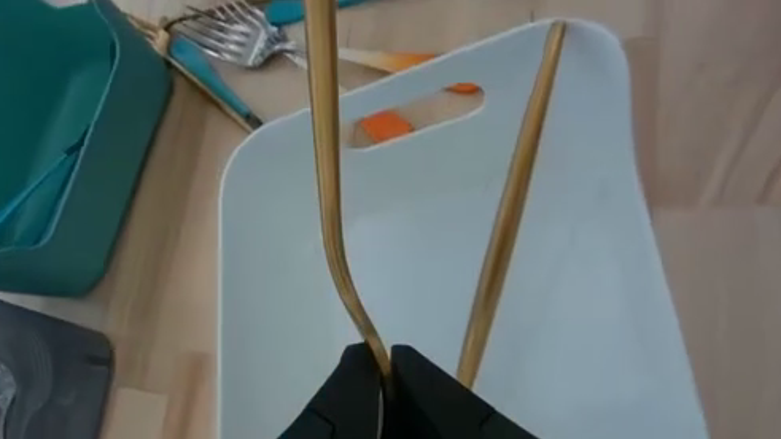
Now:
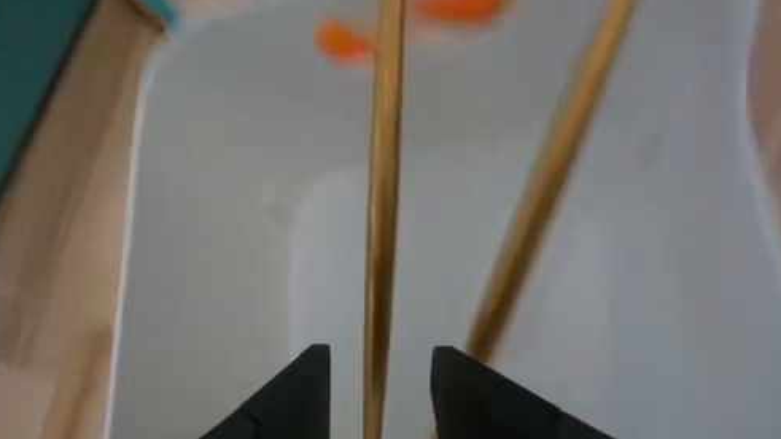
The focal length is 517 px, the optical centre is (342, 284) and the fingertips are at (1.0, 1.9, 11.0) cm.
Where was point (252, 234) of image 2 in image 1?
[306, 278]
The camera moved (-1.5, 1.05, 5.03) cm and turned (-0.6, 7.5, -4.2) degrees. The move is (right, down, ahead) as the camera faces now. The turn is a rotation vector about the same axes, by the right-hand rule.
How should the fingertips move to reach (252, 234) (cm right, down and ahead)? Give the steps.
Same point in image 1: (306, 278)
Lens distortion: small
Corrected for the turn = (306, 278) rotated by (0.6, -7.5, 4.2) degrees = (238, 267)
Shift in y = 267 - 234 = 33 px
Pixels from centre = 267 - 284 = -17 px
Depth = (focal length * move down - pixels from centre * move ahead) / shift = (517 * 1.05 - (-17) * 5.03) / 33 = (542.85 - (-85.51)) / 33 = 628.36 / 33 = 19.0 cm
Right of the camera = (x - centre x) * depth / focal length = (252 - 342) * 19.0 / 517 = -3.3 cm
Down from the camera = (y - centre y) * depth / focal length = (234 - 284) * 19.0 / 517 = -1.8 cm
Offset = (right, down, depth) - fingertips = (-3.3, -1.8, 19.0) - (1.0, 1.9, 11.0) = (-4.3, -3.7, 8.0) cm
Between the fingers? no
